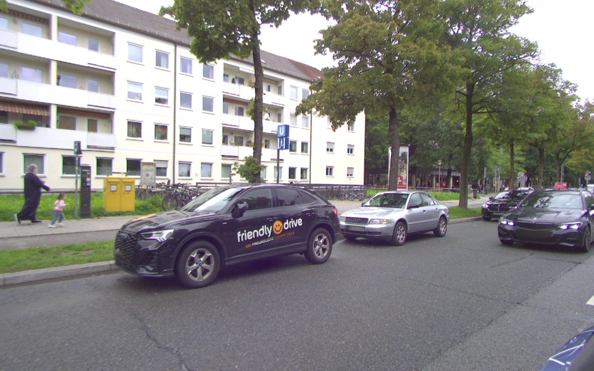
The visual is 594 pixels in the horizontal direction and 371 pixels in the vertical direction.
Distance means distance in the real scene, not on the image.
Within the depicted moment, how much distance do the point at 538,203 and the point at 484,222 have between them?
443 centimetres

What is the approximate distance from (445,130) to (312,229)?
47.3 meters

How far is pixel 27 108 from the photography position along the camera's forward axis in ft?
74.0

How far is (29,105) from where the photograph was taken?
23.1 m

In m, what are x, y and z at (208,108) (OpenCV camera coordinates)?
(-8.14, -6.82, 32.17)

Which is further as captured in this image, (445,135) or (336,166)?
(445,135)

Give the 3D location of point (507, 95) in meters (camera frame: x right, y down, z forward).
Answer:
(10.33, -4.28, 18.15)

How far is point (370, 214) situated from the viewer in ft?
30.7

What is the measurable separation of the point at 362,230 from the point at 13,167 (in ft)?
77.7

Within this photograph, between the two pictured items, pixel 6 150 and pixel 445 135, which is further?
pixel 445 135

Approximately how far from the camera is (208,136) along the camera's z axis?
32104mm

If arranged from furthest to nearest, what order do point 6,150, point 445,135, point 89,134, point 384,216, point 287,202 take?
point 445,135 → point 89,134 → point 6,150 → point 384,216 → point 287,202

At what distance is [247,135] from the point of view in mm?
36629

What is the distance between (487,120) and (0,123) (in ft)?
97.4

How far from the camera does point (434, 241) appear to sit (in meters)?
10.1

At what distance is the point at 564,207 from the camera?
9.40 metres

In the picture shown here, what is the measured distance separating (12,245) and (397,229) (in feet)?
28.9

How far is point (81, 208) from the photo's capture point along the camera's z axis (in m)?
11.1

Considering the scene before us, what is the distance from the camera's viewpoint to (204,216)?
541cm

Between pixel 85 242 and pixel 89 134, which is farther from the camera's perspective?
pixel 89 134

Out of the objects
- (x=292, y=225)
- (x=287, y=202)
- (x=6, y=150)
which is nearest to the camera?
(x=292, y=225)

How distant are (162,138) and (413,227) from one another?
2450 centimetres

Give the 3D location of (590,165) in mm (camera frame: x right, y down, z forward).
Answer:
(32727, -2192, 41953)
